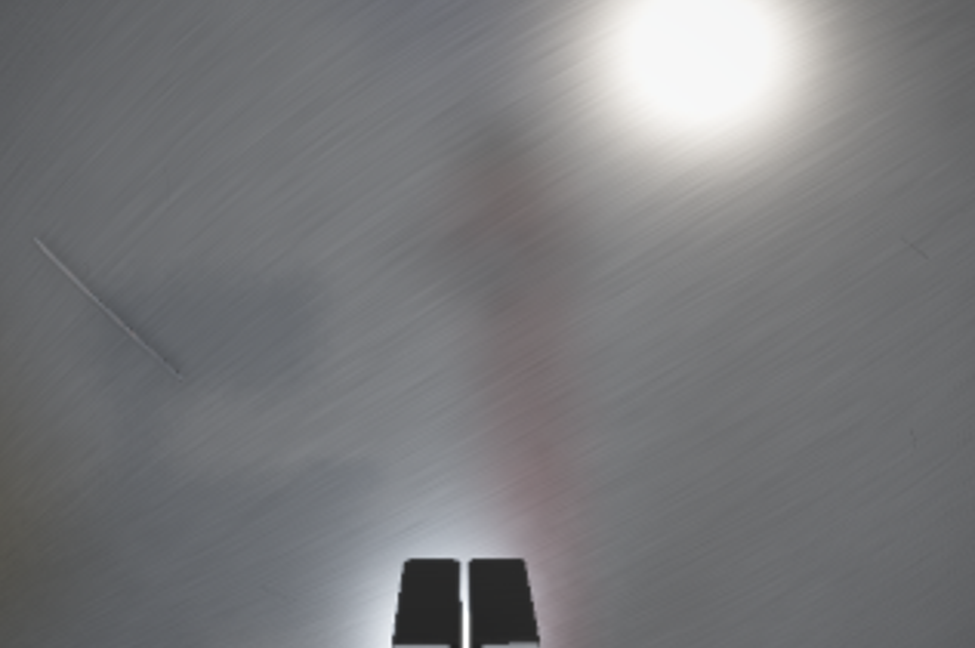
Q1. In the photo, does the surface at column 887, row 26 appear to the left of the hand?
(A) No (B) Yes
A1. A

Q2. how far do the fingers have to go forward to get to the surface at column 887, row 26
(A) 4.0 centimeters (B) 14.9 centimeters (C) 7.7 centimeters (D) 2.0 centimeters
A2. C

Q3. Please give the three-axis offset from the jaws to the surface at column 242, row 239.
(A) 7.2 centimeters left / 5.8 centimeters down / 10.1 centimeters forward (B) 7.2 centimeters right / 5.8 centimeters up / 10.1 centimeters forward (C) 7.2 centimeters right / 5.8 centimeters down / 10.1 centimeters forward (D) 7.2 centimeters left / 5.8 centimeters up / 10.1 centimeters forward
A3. D

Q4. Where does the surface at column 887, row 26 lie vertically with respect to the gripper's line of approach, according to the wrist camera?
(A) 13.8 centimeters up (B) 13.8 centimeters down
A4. A

